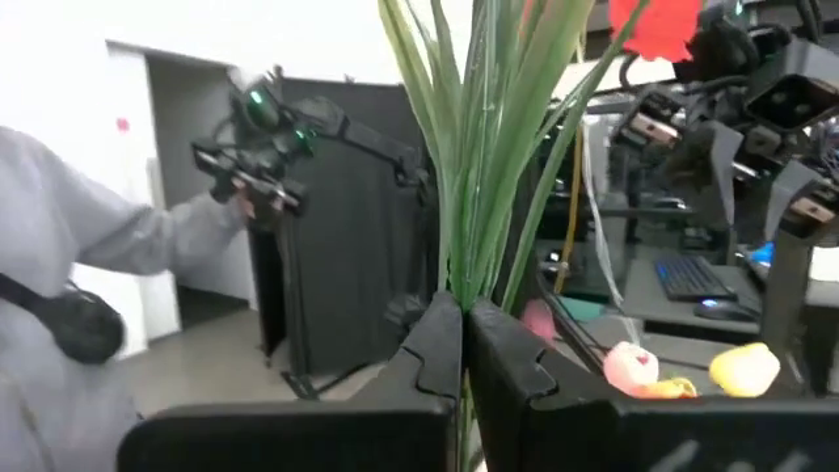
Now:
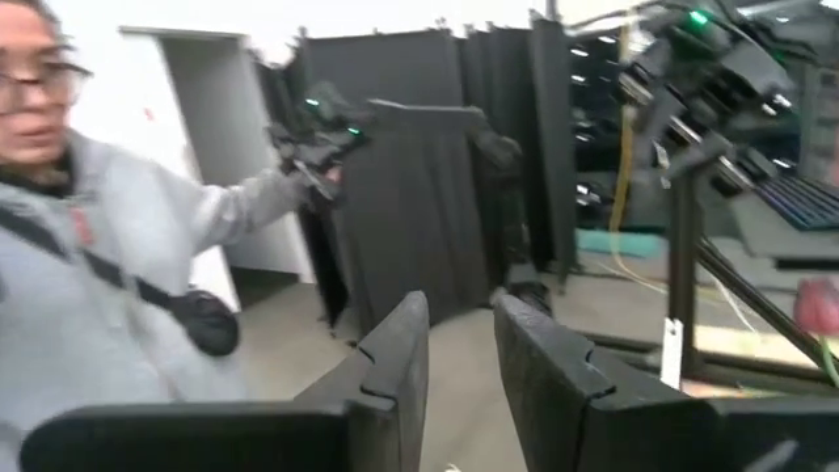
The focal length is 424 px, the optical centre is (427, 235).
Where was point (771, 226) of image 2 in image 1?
[650, 292]
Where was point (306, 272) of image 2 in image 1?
[253, 298]
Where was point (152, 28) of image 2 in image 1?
[141, 47]
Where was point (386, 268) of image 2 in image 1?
[327, 301]
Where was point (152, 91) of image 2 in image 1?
[130, 104]
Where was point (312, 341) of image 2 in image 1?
[245, 368]
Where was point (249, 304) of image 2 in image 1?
[191, 324]
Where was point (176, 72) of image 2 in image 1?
[158, 90]
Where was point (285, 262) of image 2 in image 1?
[236, 287]
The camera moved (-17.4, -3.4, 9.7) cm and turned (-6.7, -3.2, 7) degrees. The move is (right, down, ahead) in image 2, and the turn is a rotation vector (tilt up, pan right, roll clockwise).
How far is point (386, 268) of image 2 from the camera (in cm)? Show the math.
In image 1: (327, 301)
Lens distortion: small
Corrected for the turn = (327, 301) rotated by (6.7, 3.2, -7) degrees = (358, 261)
Parallax in x = 358 - 386 = -28 px
Pixels from centre = 358 - 427 = -69 px
Depth = (focal length * move right - pixels from centre * move ahead) / parallax = (424 * (-17.4) - (-69) * 9.7) / (-28) = (-7377.6 - (-669.3)) / (-28) = -6708.3 / (-28) = 239.6 cm
